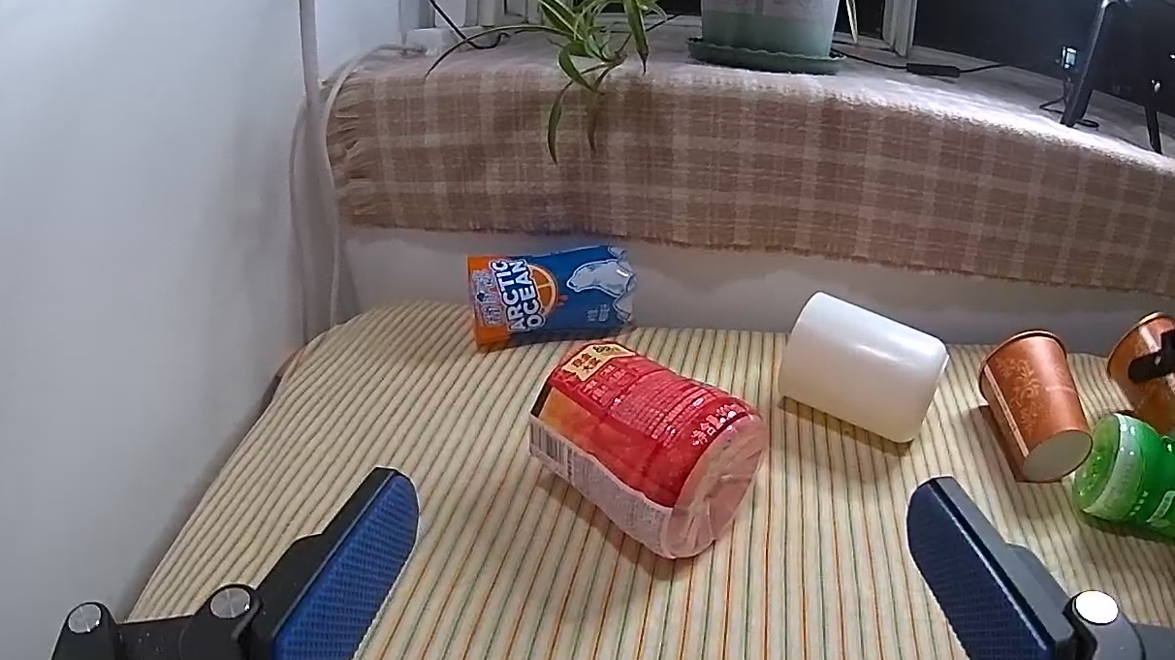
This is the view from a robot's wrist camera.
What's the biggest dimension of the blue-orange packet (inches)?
4.6

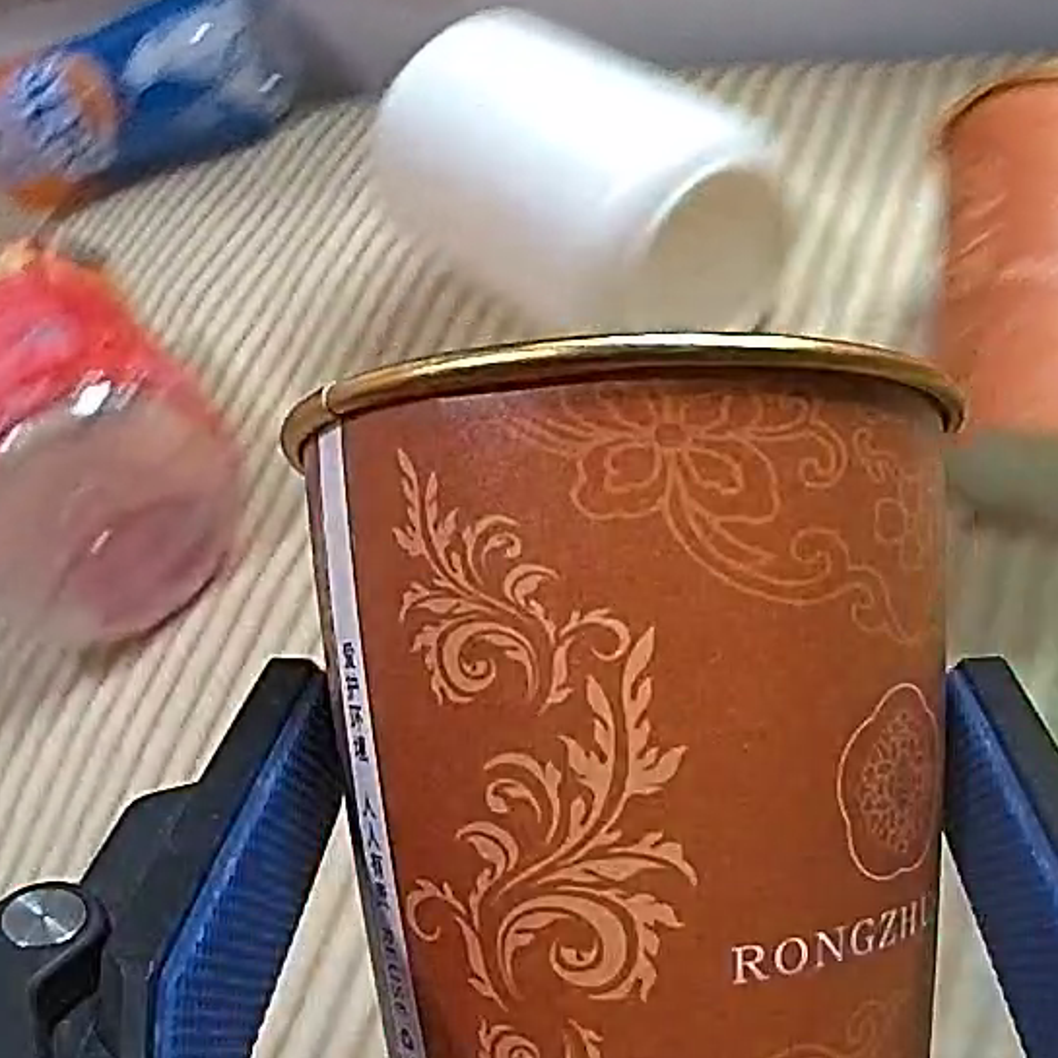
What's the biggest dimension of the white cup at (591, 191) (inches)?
4.4

